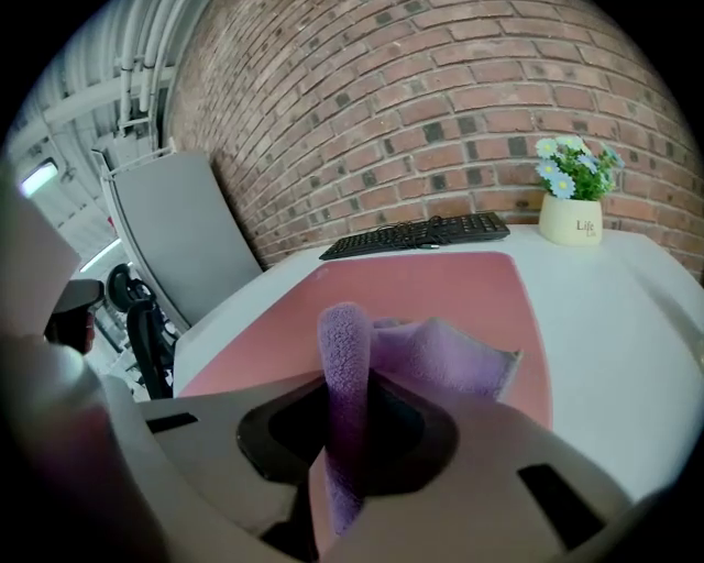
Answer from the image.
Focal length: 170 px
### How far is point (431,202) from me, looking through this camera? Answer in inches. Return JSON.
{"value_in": 14.6}

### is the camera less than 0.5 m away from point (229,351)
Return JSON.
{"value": true}

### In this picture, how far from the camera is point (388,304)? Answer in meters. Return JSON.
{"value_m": 0.207}

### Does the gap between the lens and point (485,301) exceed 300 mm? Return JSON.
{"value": false}

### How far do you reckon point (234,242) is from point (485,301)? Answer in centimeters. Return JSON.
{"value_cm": 102.7}

